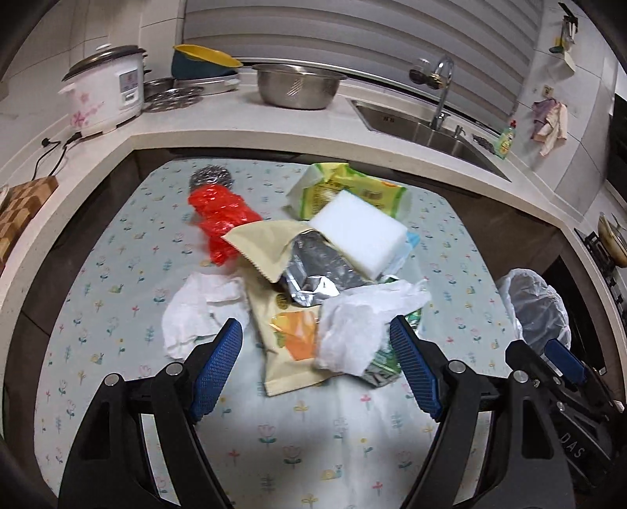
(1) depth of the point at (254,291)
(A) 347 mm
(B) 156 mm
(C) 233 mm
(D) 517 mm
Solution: C
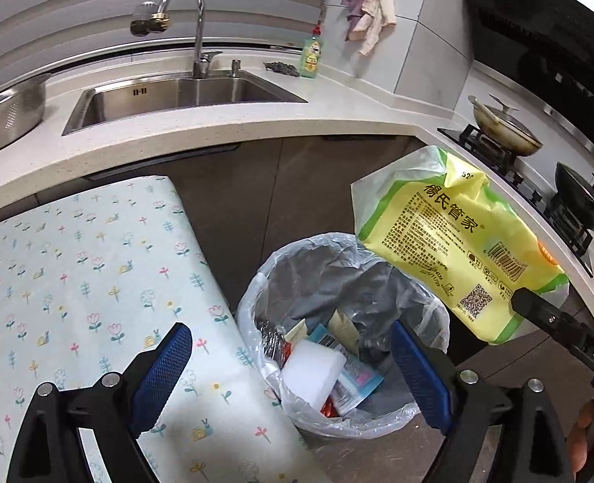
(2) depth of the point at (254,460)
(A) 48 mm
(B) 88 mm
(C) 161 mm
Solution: C
